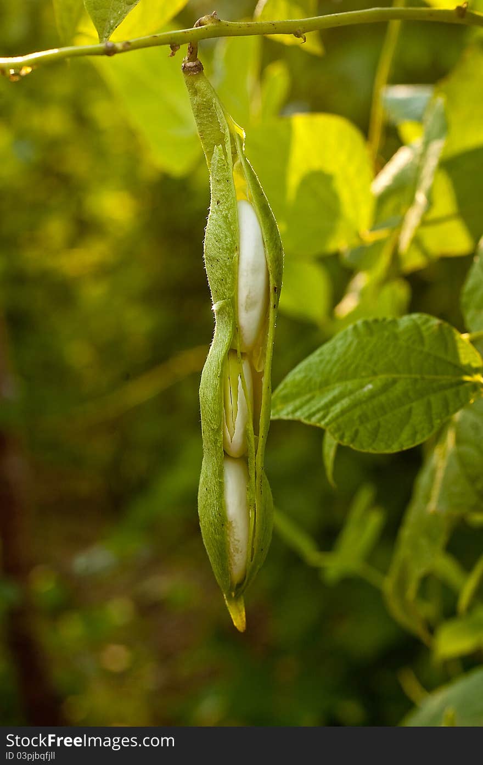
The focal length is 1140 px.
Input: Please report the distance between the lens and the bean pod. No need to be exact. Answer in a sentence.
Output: It's about 24 centimetres away.
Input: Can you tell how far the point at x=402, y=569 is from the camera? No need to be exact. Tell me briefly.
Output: Estimated at 36 centimetres.
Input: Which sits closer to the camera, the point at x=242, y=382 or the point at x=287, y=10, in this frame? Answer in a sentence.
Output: The nearer one is the point at x=242, y=382.
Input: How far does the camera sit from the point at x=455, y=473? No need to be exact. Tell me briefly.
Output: Estimated at 32 centimetres.
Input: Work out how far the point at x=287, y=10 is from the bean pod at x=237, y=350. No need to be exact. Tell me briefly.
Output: Straight line: 11 centimetres.
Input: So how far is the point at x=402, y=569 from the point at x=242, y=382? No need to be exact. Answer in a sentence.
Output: That's roughly 14 centimetres.
